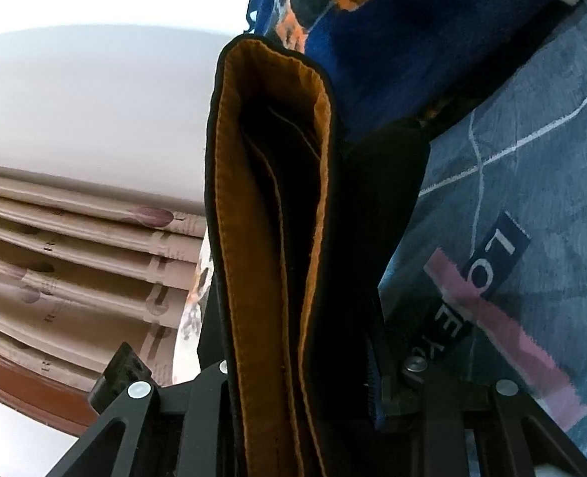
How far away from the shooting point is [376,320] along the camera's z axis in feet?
0.315

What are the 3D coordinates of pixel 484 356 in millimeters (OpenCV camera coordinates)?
(87, 56, 115)

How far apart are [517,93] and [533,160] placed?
0.128ft

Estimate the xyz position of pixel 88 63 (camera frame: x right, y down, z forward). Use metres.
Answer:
(-0.368, -0.297, 0.384)

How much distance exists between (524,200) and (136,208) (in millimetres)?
1037

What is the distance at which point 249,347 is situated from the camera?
0.234 feet

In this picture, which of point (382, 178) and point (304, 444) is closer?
point (304, 444)

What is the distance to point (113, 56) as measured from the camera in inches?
14.86

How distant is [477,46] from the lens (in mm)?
109

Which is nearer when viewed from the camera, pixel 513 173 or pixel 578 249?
pixel 578 249

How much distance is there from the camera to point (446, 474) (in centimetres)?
4.2

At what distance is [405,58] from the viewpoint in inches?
5.41

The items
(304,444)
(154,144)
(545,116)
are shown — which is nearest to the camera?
(304,444)

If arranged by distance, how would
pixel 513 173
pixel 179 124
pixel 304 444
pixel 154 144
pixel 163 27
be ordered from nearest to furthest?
pixel 304 444, pixel 513 173, pixel 163 27, pixel 179 124, pixel 154 144

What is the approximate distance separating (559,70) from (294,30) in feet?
0.571

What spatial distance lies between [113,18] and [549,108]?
50.3 centimetres

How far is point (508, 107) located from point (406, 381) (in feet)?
0.452

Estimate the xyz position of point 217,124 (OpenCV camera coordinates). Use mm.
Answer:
(-21, -30, 77)

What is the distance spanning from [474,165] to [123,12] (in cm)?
46.1

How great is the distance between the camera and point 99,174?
0.831 metres

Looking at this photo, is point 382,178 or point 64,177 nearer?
point 382,178

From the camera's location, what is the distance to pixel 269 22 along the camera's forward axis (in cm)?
22.8

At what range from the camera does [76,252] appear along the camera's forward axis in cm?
83.3
